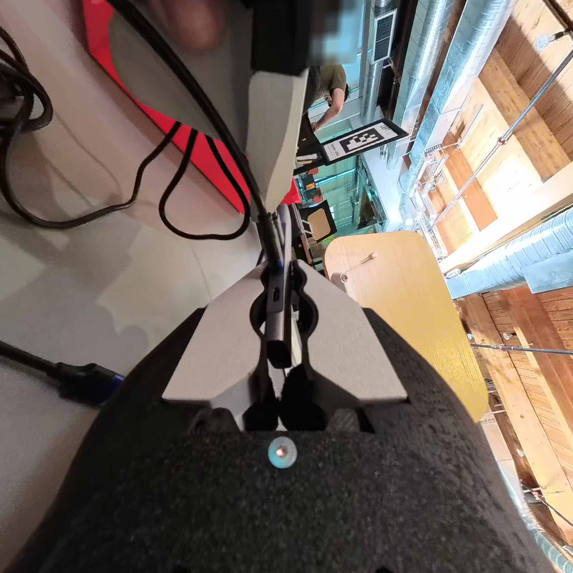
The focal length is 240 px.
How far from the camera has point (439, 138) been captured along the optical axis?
3702 millimetres

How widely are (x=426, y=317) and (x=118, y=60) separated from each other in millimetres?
467

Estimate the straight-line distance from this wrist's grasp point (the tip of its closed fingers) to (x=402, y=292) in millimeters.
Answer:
334

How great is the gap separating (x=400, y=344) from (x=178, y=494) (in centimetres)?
7.0

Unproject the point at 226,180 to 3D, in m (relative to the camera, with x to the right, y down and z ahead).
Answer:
(-0.079, -0.140, 0.316)

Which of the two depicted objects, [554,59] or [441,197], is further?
[441,197]

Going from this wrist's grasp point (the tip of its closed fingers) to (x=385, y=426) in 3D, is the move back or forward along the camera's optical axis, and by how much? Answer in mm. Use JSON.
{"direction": "back", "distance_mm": 95}

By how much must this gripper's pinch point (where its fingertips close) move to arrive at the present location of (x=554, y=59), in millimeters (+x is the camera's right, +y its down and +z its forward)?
(2587, -2173, 2166)

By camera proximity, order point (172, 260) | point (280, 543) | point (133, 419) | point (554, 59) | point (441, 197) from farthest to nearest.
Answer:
point (441, 197)
point (554, 59)
point (172, 260)
point (133, 419)
point (280, 543)

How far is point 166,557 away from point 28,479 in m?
0.08

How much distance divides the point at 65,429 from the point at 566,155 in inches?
158.58

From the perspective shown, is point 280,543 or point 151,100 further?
point 151,100

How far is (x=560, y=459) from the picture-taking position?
12.606 ft

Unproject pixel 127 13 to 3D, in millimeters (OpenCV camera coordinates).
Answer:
(-42, -72, 64)

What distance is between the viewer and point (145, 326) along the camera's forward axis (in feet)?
0.47

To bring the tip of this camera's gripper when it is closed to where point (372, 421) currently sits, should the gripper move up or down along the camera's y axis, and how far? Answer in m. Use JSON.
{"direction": "down", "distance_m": 0.049}

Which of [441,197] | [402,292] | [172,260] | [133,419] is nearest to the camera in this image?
[133,419]

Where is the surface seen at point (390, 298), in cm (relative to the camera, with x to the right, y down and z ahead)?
(17.5, 2.0, 40.6)

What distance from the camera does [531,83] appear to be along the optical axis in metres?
2.60

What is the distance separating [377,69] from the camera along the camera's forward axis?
4.54 metres

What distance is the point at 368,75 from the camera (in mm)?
4744

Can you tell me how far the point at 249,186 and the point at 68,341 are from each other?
9.8cm

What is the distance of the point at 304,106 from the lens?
1075 millimetres

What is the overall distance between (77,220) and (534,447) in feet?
20.75

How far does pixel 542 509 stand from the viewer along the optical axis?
13.927ft

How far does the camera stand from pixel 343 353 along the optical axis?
0.08m
